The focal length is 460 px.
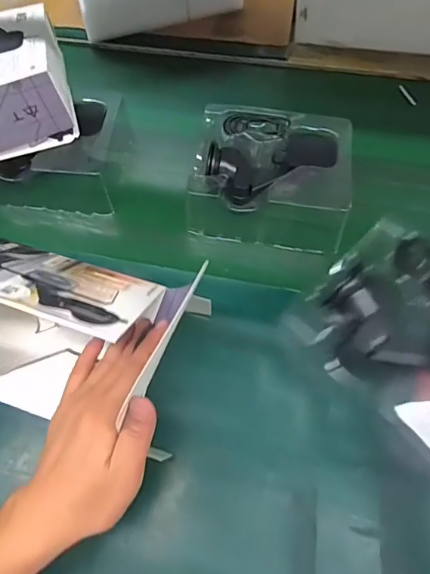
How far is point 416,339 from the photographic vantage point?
0.438 metres

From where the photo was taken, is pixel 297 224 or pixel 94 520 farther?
pixel 297 224

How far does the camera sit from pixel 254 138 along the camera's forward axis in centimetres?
58.3

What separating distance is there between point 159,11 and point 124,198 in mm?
357

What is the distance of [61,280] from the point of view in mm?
403

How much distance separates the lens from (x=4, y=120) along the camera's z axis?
0.496 metres

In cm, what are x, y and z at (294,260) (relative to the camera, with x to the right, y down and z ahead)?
(10.0, -3.8, 60.4)

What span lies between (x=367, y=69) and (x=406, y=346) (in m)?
0.505

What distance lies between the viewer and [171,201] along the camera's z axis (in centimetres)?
63.0

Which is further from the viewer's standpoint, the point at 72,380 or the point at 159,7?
the point at 159,7

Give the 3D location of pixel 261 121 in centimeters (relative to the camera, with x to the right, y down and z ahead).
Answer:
(6.2, -22.5, 60.0)

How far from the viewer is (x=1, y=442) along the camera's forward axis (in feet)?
1.624

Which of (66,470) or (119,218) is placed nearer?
(66,470)

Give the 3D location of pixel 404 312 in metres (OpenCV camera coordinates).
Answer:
(0.170, 0.019, 0.444)

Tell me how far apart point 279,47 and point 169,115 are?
9.08 inches

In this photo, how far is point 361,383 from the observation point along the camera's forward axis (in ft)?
1.549

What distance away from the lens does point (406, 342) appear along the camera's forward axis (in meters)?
0.440

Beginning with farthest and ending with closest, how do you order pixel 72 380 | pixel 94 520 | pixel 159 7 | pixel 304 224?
1. pixel 159 7
2. pixel 304 224
3. pixel 72 380
4. pixel 94 520

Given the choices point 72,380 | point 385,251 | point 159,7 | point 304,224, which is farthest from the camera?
point 159,7

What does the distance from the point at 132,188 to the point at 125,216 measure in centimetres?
4.2

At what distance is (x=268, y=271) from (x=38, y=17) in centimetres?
43.9

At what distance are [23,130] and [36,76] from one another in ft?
0.248

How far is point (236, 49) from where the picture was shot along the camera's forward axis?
0.734 meters
